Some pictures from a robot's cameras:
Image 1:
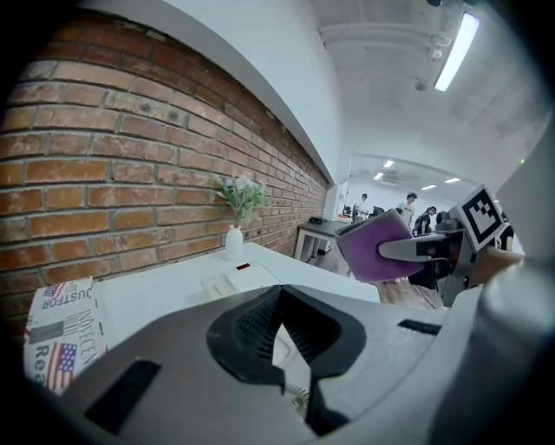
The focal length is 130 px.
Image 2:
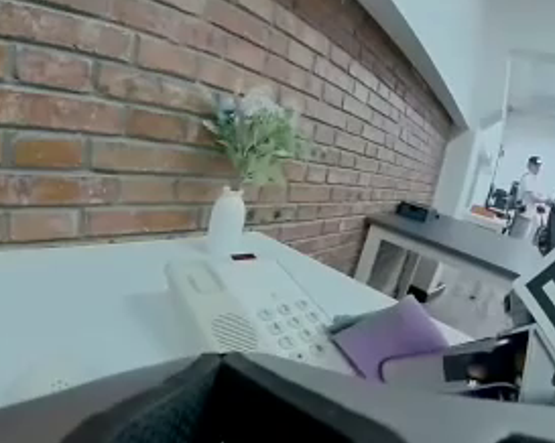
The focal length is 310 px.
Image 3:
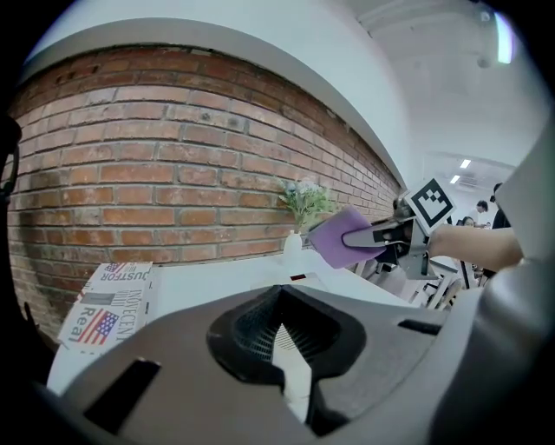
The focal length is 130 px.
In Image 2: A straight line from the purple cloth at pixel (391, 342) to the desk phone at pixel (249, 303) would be 14 cm long.
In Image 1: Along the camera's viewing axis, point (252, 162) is 59 cm out.
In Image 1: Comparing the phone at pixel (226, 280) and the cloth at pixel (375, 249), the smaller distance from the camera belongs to the cloth.
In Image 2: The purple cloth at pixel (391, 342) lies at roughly 27 cm from the camera.
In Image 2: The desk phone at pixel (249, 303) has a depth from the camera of 32 cm.
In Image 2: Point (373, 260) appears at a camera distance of 138 cm.
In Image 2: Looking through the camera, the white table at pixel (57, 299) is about 30 cm away.
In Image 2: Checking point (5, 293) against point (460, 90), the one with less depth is point (5, 293).
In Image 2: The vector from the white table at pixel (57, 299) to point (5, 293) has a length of 7 cm.
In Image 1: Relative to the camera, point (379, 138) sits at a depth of 183 cm.
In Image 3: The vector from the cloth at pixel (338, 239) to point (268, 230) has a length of 30 cm.
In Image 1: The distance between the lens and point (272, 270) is 44 cm.
